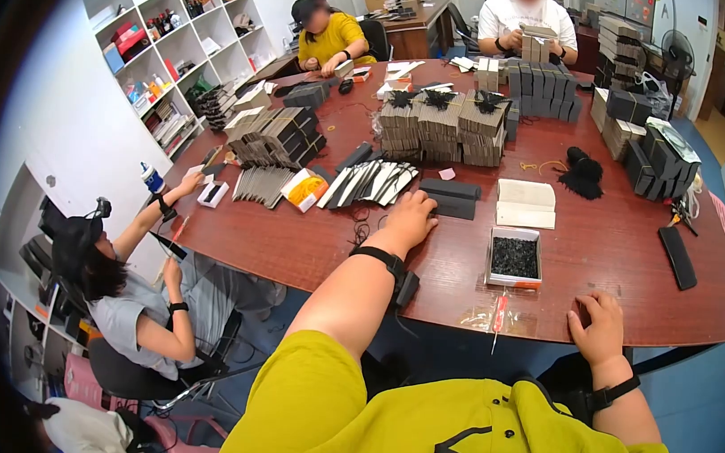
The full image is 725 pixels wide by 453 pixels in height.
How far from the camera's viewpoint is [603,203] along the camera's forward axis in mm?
468

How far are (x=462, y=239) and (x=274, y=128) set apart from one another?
61.0 centimetres

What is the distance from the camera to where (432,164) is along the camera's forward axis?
678 mm

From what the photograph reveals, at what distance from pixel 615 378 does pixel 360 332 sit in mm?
417

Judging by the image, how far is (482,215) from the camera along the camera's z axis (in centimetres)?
55.3

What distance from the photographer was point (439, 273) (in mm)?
497

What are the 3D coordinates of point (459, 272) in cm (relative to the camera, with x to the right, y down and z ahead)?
(18.1, 8.7, 48.7)

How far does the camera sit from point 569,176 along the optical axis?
1.725 feet

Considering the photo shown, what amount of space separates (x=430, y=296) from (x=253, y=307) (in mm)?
962

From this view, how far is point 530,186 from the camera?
52.6cm

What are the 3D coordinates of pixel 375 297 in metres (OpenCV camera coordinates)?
(0.019, 0.104, 0.394)

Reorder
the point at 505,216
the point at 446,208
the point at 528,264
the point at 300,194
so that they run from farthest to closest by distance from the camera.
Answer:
the point at 300,194 > the point at 446,208 > the point at 505,216 > the point at 528,264

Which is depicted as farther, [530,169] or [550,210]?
[530,169]

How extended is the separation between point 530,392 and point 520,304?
220 mm

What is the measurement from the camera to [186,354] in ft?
2.008

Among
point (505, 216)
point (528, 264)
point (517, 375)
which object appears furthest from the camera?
point (517, 375)

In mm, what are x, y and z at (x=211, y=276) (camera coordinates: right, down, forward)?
(-603, 188, 953)

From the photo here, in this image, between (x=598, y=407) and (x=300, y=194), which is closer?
(x=598, y=407)

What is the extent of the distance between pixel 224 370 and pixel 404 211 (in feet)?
2.956

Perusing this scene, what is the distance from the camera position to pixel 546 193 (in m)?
0.496

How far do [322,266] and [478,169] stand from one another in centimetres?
44.0

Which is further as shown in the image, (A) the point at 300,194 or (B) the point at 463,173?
(A) the point at 300,194

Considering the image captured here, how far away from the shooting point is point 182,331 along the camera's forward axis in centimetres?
63.0
